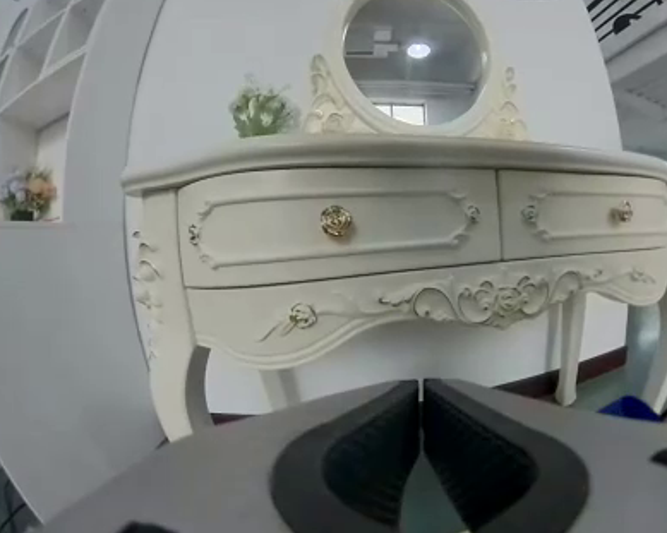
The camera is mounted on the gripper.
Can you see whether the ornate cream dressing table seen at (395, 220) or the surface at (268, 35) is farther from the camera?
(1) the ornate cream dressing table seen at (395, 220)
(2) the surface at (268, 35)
(2)
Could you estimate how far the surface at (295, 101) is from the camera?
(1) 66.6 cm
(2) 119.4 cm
(1)
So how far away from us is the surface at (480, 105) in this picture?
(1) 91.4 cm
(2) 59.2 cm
(2)
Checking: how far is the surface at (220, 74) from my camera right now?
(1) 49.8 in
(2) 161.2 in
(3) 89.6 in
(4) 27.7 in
(4)
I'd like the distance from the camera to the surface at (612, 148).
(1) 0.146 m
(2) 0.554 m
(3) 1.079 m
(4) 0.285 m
(2)
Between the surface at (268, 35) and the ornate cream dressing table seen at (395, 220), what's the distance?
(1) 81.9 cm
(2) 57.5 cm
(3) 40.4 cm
(1)
